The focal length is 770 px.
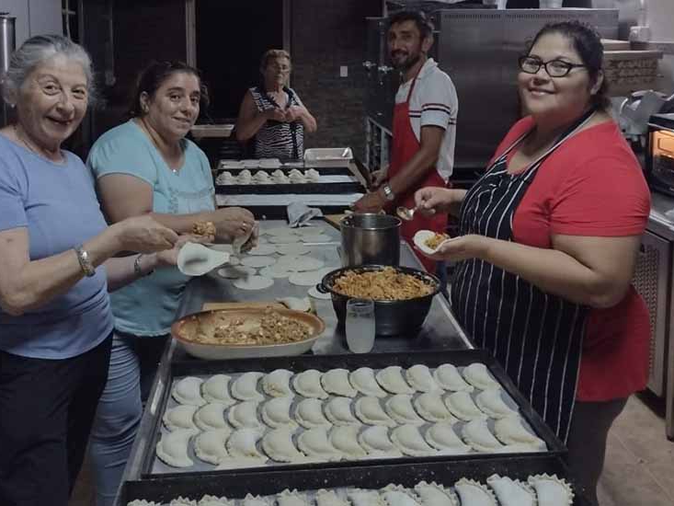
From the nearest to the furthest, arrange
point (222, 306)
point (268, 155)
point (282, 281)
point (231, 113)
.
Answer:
point (222, 306)
point (282, 281)
point (268, 155)
point (231, 113)

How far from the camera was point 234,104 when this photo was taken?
32.4 feet

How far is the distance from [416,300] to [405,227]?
1.81m

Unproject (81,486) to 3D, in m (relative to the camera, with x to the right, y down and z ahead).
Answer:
(-1.04, 0.95, 3.13)

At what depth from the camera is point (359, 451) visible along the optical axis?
154 centimetres

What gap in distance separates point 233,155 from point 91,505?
3.42m

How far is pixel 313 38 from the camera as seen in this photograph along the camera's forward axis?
970 centimetres

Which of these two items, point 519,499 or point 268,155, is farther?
point 268,155

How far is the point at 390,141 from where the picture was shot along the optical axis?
6.56 m

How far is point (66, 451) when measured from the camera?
199 cm

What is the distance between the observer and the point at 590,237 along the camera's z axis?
1.72m

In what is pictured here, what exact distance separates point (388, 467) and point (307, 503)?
157mm

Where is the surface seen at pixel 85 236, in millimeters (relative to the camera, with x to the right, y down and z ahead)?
(-618, -39, 1887)

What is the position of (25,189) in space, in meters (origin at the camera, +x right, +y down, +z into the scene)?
(-0.71, -0.14, 1.76)

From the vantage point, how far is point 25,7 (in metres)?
5.50

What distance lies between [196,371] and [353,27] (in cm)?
846

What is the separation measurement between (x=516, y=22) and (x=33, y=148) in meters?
3.96

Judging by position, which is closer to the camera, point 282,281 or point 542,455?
point 542,455

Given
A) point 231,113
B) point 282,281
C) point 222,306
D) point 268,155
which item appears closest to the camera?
point 222,306

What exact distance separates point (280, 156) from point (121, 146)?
9.07ft

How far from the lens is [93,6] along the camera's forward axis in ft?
28.7

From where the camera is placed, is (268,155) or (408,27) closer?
(408,27)

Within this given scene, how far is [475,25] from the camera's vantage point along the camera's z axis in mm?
5060
